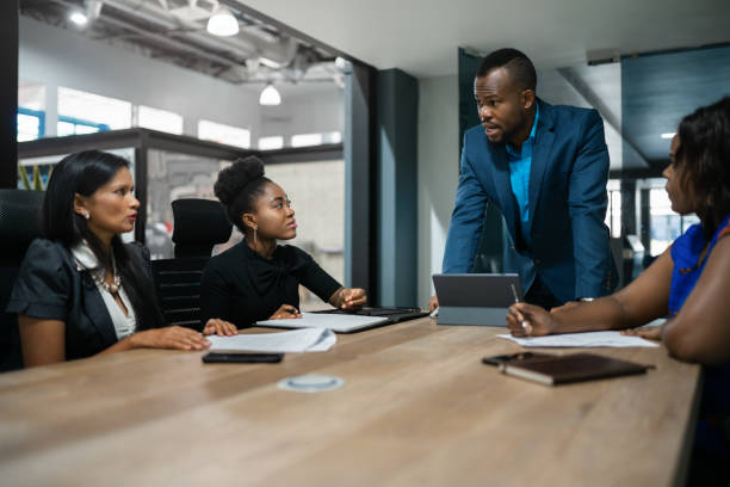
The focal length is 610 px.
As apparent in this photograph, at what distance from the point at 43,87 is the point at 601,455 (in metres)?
8.39

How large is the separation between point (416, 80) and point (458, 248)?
3.50 m

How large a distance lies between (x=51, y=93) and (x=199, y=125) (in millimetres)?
2732

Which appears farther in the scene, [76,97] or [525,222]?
[76,97]

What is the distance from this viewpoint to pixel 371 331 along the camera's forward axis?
169 centimetres

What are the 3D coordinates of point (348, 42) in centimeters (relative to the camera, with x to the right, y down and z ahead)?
(-12, -151, 462)

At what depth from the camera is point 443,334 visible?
5.29 ft

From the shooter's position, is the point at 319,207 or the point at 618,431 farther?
the point at 319,207

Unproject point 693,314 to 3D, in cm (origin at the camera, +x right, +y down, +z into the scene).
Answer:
(66, 14, 123)

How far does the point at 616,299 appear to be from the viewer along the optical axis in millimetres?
1693

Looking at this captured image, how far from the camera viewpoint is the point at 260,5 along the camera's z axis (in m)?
3.92

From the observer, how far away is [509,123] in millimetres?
2268

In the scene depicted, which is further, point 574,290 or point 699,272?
point 574,290

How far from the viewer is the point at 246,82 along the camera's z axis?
10773mm

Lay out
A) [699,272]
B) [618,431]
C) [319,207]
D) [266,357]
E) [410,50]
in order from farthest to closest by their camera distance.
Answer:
[319,207], [410,50], [699,272], [266,357], [618,431]

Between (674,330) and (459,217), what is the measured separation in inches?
48.1

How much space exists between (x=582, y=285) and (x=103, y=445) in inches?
69.3

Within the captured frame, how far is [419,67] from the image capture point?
5.23 meters

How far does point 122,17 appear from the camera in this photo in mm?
7922

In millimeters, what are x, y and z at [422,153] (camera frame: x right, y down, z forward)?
(519, -808, 5496)

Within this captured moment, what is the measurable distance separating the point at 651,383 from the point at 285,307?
1.29m

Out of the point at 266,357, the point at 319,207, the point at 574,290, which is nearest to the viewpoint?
the point at 266,357

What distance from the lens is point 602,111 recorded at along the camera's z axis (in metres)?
6.34
